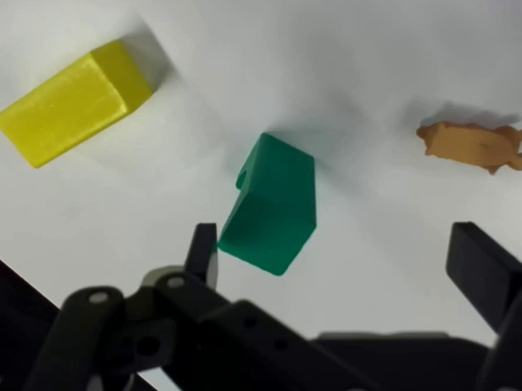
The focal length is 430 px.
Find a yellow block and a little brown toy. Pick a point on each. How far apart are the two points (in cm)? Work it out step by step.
Yellow block: at (96, 91), depth ≈ 17.9 cm
Little brown toy: at (466, 143), depth ≈ 18.8 cm
Gap in the image plane ≈ 15.9 cm
Depth gap = 18.8 − 17.9 = 0.9 cm
Total distance = √(gap in the image plane² + depth gap²) = √(15.9² + 0.9²) = 15.9 cm
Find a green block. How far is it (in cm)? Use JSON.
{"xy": [269, 227], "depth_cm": 16.5}
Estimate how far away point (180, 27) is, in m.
0.192
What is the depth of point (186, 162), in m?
0.225
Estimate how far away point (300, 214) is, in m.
0.164
